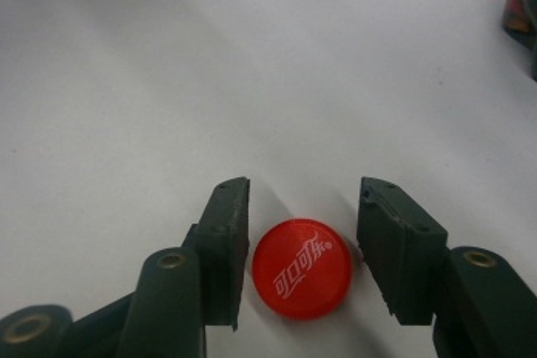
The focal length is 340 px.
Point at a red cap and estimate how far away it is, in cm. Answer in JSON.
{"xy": [303, 261], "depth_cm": 8.7}
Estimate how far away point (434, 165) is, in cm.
11.4
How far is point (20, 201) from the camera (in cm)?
12.5
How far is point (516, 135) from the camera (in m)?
0.114
